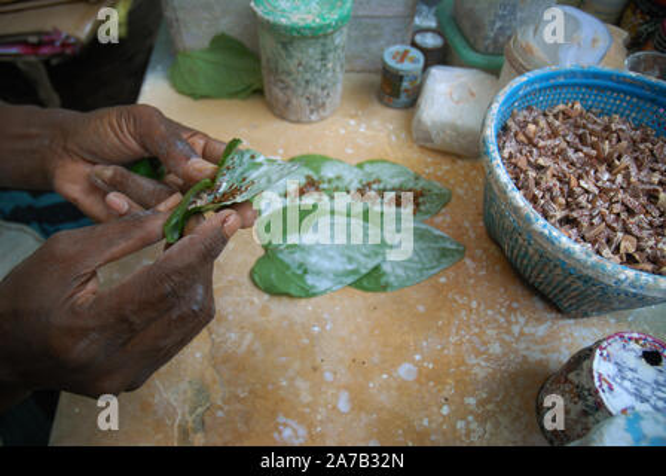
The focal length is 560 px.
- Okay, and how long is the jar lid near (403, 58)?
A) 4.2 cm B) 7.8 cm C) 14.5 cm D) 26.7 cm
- A) 4.2 cm
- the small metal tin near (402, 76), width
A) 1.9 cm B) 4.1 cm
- B) 4.1 cm
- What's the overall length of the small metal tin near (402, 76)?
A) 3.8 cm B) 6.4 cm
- B) 6.4 cm
